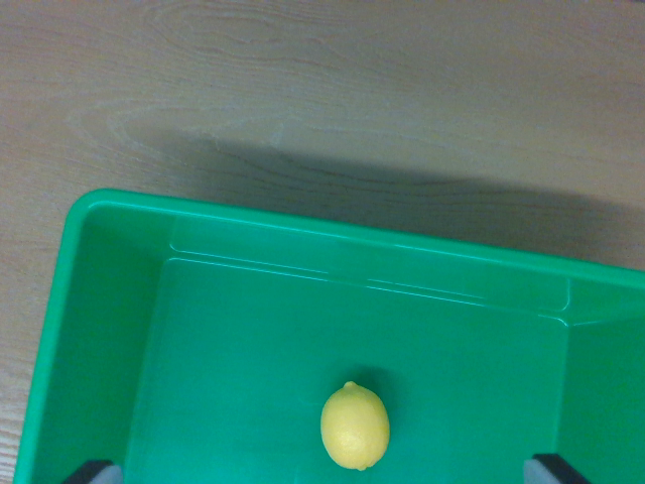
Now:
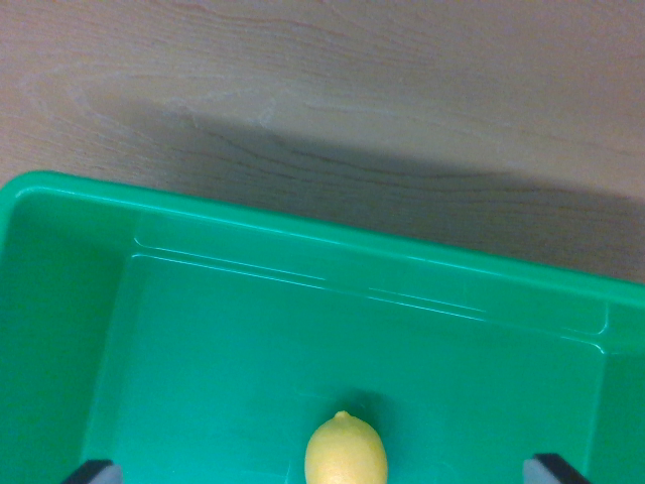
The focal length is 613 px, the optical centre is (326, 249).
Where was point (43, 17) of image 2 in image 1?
[85, 62]
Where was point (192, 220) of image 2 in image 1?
[227, 223]
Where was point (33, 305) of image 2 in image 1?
[97, 298]
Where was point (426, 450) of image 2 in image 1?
[422, 414]
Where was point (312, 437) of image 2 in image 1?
[326, 402]
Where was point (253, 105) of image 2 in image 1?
[265, 129]
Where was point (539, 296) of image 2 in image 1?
[506, 275]
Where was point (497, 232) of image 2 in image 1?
[474, 228]
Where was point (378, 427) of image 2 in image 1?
[380, 396]
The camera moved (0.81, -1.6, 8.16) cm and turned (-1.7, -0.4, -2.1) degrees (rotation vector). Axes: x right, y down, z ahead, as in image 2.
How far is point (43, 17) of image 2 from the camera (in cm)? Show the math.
Same point in image 1: (85, 62)
Lens distortion: small
With the camera's turn undone = (85, 62) rotated by (1.7, 0.4, 2.1) degrees = (95, 34)
Parallax in x = 95 - 43 = 52 px
Pixels from centre = 95 - 326 = -231 px
Depth = (focal length × move right - pixels from centre × move ahead) / parallax = (613 × 0.81 - (-231) × 8.16) / 52 = (496.53 - (-1884.96)) / 52 = 2381.49 / 52 = 45.8 cm
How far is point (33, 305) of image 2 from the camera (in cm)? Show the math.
Same point in image 1: (97, 298)
Lens distortion: small
With the camera's turn undone = (97, 298) rotated by (1.7, 0.4, 2.1) degrees = (101, 271)
Parallax in x = 101 - 33 = 68 px
Pixels from centre = 101 - 326 = -225 px
Depth = (focal length × move right - pixels from centre × move ahead) / parallax = (613 × 0.81 - (-225) × 8.16) / 68 = (496.53 - (-1836)) / 68 = 2332.53 / 68 = 34.3 cm
